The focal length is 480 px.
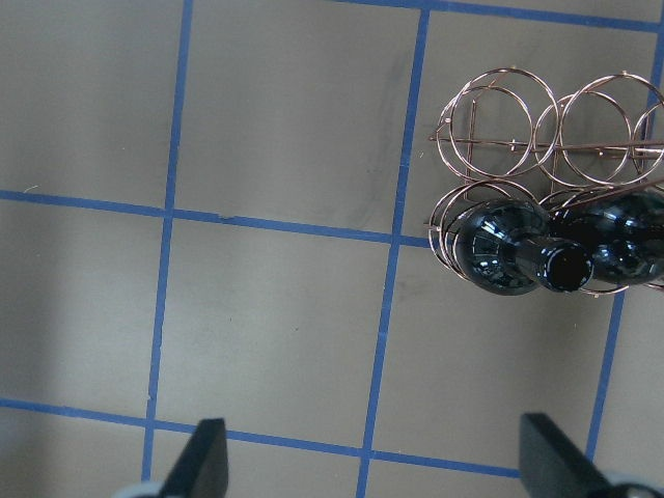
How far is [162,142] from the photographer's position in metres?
0.508

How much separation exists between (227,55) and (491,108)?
275mm

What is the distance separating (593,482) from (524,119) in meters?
0.437

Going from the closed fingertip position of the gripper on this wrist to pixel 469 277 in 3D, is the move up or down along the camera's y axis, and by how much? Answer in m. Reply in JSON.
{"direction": "up", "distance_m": 0.037}

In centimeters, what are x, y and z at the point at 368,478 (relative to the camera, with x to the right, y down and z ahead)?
(3.4, 25.9, 53.3)

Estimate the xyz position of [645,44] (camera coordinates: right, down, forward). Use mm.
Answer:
(305, -200, 472)

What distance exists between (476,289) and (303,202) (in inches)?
8.05

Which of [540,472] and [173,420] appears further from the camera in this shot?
[173,420]

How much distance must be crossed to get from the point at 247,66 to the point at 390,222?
219 mm

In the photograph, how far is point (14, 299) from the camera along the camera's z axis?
0.535 metres

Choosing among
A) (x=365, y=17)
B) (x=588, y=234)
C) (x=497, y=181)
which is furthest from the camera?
(x=365, y=17)

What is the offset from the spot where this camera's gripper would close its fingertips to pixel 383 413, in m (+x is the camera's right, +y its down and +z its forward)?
(0.039, 0.123, 0.365)

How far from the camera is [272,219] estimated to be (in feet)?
1.673

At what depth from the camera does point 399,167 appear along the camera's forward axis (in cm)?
49.7

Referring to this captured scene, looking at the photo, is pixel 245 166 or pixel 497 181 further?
pixel 245 166

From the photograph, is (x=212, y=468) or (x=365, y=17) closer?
(x=212, y=468)

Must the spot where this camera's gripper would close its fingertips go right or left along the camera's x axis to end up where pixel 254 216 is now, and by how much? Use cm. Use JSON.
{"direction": "left", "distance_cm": 10.0}

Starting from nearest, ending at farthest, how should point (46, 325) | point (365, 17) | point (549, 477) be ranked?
1. point (549, 477)
2. point (365, 17)
3. point (46, 325)

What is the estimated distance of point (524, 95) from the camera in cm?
48.3

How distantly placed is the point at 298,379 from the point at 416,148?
0.278 meters

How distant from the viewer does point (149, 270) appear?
0.522 m

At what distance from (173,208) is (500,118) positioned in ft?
1.159

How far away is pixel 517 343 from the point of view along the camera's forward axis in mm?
508

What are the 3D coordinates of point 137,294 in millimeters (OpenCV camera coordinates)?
(-220, 53, 526)

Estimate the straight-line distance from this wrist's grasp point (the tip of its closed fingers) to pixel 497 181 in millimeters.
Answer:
286

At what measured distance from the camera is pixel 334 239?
1.668 ft

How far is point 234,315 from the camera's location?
0.522 meters
